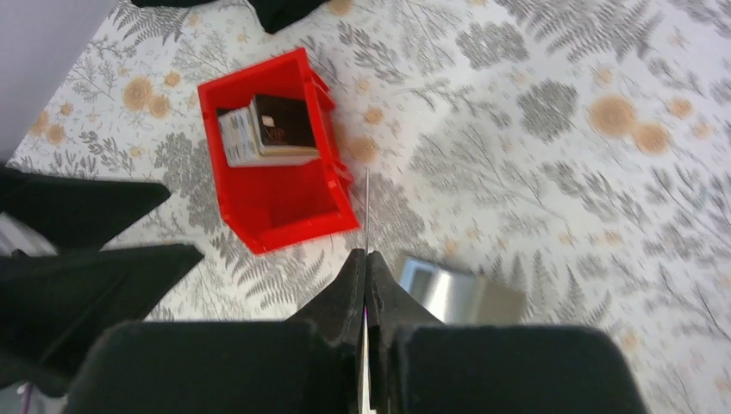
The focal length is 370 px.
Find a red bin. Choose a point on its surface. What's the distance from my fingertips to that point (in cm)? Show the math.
Where the fingertips would meet: pixel (367, 257), depth ≈ 14.9 cm
Red bin: pixel (285, 206), depth ≈ 42.6 cm
Forward = object depth - fingertip depth = 42.6 - 14.9 = 27.7 cm
Right of the fingertips ≈ -9.4 cm
Down from the fingertips ≈ -2.4 cm
Straight-line distance = sqrt(forward^2 + right^2 + down^2) = sqrt(27.7^2 + (-9.4)^2 + (-2.4)^2) = 29.3 cm
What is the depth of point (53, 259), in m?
0.162
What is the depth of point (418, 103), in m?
0.403
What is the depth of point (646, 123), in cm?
35.3
